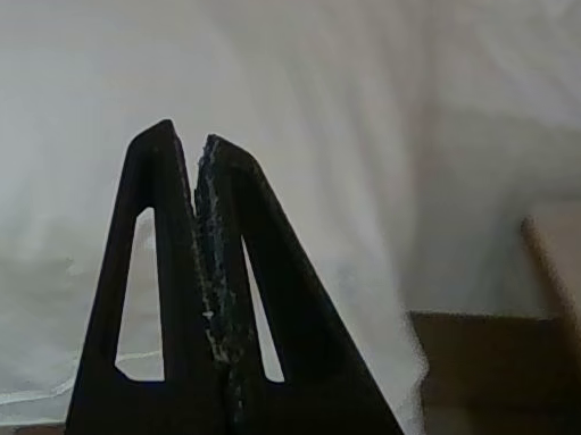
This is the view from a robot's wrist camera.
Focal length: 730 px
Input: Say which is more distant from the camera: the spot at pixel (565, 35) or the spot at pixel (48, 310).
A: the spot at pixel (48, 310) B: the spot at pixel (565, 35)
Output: B
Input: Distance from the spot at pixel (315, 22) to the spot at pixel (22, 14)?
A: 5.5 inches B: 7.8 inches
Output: B
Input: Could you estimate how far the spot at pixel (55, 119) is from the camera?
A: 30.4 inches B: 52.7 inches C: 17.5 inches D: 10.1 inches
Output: C
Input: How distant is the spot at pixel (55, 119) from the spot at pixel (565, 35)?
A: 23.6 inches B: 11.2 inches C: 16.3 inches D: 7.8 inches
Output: C
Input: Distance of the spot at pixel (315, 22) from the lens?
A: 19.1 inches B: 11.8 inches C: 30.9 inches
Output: A
